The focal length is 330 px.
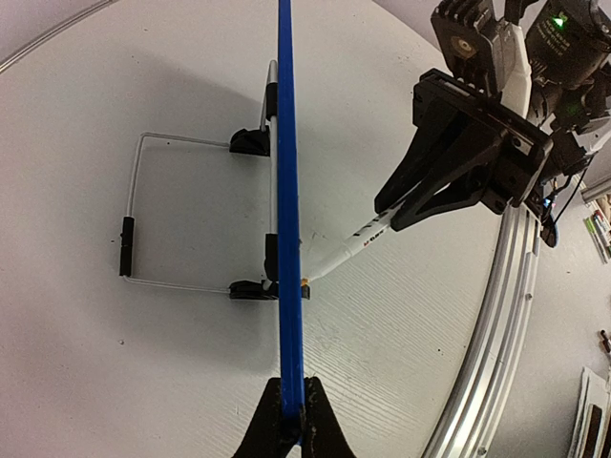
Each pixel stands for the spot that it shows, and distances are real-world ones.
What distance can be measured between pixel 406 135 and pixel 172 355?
1.367ft

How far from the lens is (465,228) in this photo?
0.427 metres

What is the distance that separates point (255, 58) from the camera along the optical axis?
41.2 cm

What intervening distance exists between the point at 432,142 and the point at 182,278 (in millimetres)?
233

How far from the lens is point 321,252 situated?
1.107 feet

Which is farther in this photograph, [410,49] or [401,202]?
[410,49]

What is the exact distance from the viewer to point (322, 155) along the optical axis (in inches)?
15.16

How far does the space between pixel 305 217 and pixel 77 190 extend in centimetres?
24.1

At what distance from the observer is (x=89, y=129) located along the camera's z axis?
298 millimetres

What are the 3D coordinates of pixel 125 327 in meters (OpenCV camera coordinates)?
(-0.150, 0.092, 0.247)

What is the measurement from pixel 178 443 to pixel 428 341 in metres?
0.286

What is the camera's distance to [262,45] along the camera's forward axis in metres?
0.428

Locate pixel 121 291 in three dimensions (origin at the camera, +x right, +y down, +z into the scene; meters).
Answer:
(-0.157, 0.061, 0.257)

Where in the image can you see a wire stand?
[135, 220]

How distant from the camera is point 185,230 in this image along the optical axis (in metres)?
0.298

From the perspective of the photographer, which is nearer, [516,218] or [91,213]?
[91,213]

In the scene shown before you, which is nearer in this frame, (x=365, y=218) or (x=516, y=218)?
(x=365, y=218)

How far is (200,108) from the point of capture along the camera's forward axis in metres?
0.353
